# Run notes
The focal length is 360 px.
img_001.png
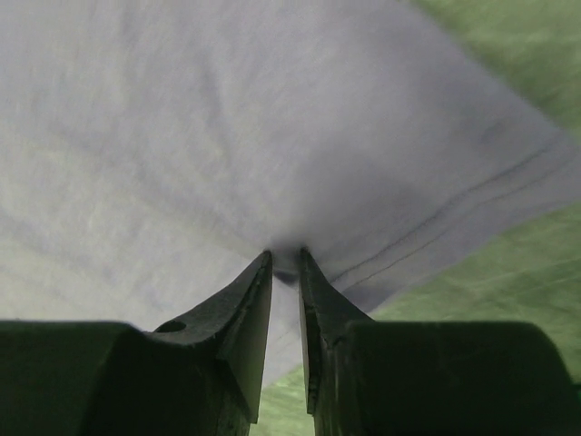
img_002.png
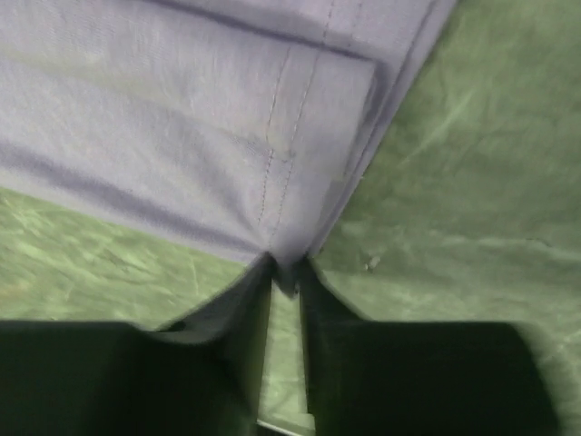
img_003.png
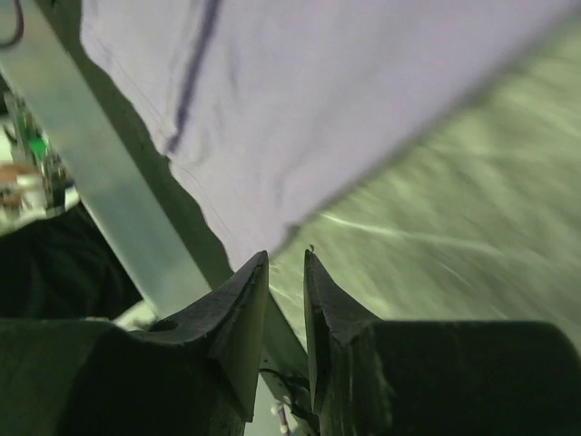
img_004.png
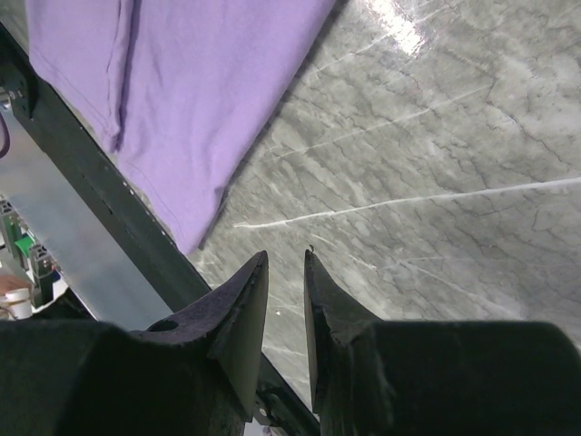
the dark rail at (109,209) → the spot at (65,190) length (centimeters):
11.3
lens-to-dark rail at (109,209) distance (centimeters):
40.7
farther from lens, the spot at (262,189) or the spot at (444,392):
spot at (262,189)
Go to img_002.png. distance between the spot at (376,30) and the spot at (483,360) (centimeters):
7.4
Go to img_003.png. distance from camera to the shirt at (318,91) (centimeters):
16.3
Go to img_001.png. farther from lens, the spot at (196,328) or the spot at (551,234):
spot at (551,234)
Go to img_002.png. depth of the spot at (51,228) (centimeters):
18.0
